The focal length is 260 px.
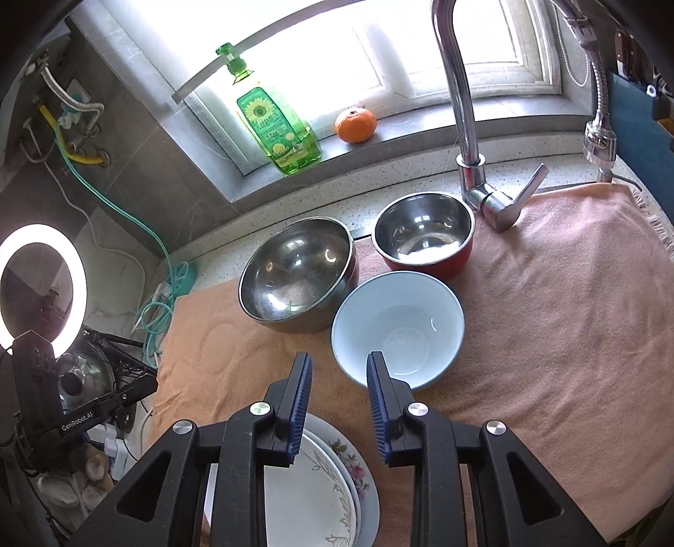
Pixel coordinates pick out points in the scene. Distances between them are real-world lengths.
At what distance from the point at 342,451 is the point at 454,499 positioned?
0.185m

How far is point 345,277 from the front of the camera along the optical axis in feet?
0.789

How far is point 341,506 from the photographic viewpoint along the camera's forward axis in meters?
0.167

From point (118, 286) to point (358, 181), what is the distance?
646mm

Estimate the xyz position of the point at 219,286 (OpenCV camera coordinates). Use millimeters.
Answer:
(-219, -11, 444)

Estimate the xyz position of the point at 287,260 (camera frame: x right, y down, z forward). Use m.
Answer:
(-0.065, -0.041, 0.326)

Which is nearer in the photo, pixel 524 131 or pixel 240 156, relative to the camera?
pixel 524 131

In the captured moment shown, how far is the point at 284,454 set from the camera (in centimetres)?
6.5

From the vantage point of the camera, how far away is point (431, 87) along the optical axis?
374 mm

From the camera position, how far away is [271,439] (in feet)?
0.226

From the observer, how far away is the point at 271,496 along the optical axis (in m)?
0.209

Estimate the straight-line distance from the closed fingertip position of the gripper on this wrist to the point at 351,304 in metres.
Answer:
0.110

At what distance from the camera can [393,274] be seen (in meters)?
0.233

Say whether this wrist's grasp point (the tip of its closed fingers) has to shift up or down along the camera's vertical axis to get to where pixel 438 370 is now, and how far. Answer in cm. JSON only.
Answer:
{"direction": "down", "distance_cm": 2.0}

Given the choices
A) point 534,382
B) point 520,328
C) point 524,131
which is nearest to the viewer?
point 534,382

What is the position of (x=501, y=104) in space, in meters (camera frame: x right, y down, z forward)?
(0.307, -0.353, 0.320)

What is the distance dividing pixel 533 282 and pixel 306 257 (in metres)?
0.265

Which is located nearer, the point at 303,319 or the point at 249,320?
the point at 303,319

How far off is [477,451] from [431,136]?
44.6 cm

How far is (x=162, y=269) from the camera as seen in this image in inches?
25.23

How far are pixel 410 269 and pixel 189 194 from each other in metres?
0.491

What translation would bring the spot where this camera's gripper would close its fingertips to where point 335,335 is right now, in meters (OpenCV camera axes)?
(-0.004, 0.000, 0.090)

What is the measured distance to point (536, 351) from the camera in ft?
0.615

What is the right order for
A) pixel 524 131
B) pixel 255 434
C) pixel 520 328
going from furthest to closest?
pixel 524 131, pixel 520 328, pixel 255 434

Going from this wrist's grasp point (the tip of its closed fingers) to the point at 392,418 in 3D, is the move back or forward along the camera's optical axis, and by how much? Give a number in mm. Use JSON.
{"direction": "back", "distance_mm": 55}

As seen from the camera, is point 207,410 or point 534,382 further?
point 207,410

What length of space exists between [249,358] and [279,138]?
0.348m
